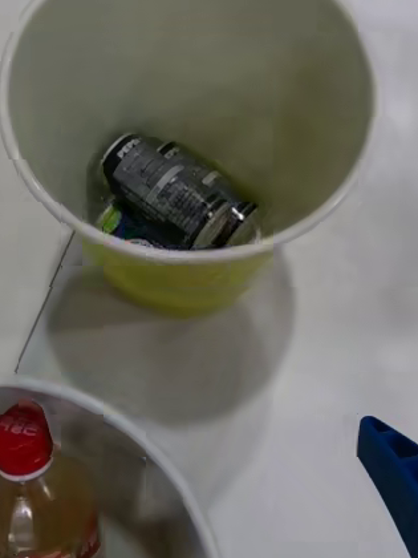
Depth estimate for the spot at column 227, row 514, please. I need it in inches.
16.8 inches
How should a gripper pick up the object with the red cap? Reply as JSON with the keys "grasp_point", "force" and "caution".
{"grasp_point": "around the neck, just below the cap", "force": "gentle to moderate", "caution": "avoid hitting the container's rim and keep it upright in case it holds liquid"}
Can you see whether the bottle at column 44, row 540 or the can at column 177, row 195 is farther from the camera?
The can
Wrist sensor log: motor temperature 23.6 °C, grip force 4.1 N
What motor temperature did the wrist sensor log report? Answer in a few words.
23.6 °C
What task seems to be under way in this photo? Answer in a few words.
Sorting drink containers into bins
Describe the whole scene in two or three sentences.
A yellowish-green bin with a pale rim stands on a light surface, with a dark drink can and something colourful lying at the bottom. At the lower left, part of another pale container holds a plastic bottle with a red cap. A dark blue piece, probably part of the gripper, pokes in at the lower right edge.
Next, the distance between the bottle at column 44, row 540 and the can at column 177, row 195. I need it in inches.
10.4 inches
